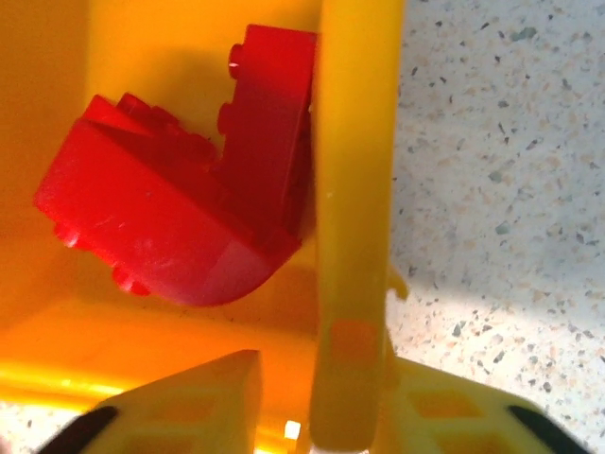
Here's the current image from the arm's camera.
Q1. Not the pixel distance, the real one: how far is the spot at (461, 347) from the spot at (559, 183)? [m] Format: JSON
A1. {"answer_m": 0.062}

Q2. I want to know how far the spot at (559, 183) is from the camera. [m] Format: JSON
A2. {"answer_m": 0.116}

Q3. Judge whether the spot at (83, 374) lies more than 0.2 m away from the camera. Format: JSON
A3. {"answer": false}

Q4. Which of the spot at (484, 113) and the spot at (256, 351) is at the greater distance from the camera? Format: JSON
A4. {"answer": "spot at (484, 113)"}

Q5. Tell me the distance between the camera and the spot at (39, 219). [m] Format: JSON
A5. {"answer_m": 0.123}

